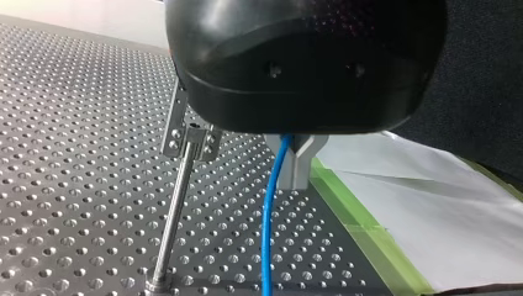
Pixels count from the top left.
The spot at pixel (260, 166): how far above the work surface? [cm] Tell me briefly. Its height is 0.0 cm.
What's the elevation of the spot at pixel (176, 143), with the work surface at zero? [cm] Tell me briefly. It's 11.1 cm up.
